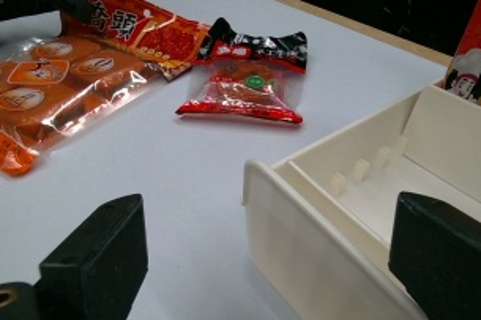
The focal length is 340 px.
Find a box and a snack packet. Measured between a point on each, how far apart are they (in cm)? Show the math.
Box: at (432, 147), depth: about 24.5 cm
Snack packet: at (253, 66), depth: about 33.3 cm
Gap across the image: about 15.4 cm
Depth gap = 33.3 - 24.5 = 8.8 cm
Straight-line distance = sqrt(gap across the image^2 + depth gap^2) = sqrt(15.4^2 + 8.8^2) = 17.7 cm
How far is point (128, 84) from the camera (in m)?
0.33
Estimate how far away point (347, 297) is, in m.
0.12
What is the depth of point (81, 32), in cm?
40.5
